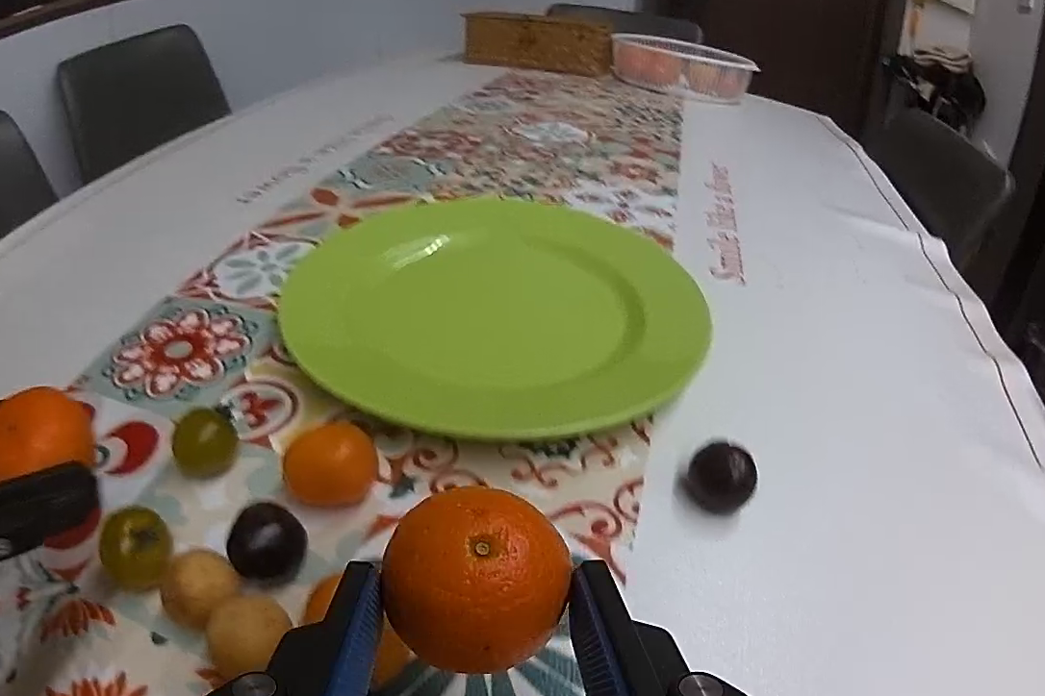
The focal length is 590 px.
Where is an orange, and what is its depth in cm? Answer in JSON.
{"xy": [475, 568], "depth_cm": 10.8}
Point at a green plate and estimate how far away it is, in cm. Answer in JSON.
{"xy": [475, 316], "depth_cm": 30.3}
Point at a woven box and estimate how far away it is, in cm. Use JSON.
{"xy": [502, 38], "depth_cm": 89.6}
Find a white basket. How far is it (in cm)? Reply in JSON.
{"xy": [662, 64], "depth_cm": 80.3}
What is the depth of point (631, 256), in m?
0.334
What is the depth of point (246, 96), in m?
1.282
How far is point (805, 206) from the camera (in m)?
0.484
